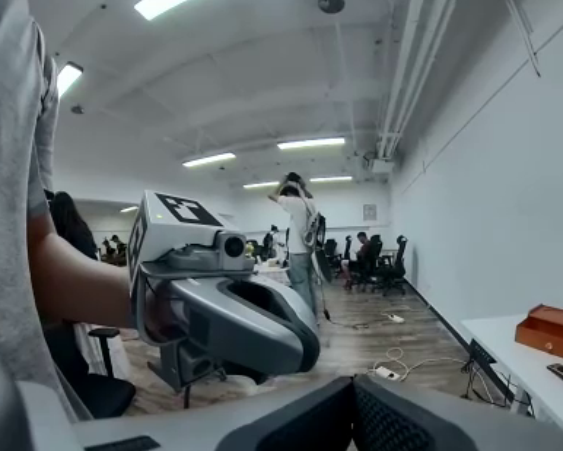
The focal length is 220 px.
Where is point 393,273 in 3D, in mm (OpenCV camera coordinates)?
(2078, 881, 3702)

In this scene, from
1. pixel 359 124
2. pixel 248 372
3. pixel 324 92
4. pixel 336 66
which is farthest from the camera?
pixel 359 124

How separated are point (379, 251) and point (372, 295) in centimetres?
92.5

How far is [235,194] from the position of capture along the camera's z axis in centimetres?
667.4

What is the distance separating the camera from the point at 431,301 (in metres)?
2.49

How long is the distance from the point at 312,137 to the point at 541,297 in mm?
3884

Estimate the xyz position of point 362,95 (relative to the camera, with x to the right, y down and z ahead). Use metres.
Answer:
(1.154, -2.144, 3.228)

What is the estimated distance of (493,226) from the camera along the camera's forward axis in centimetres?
114.2

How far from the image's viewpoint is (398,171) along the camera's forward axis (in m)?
4.50

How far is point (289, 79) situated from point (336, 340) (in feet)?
11.83

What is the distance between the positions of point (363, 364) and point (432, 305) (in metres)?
1.65

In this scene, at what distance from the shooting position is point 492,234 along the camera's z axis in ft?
3.81

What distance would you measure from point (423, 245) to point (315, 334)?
11.753ft

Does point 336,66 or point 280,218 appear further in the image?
point 280,218

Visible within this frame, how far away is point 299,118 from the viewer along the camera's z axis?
4.02m

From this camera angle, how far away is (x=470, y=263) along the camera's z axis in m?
1.48

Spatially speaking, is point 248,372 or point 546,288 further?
point 546,288

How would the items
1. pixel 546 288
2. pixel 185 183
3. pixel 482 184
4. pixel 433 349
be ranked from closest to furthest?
pixel 546 288, pixel 482 184, pixel 433 349, pixel 185 183

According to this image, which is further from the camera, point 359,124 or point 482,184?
point 359,124

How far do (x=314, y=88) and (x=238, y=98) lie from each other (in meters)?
1.23

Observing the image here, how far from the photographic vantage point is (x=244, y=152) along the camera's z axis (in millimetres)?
5281

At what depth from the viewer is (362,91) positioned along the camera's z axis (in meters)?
3.13

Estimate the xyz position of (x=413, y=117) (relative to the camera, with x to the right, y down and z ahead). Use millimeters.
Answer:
(2096, -1968, 3217)
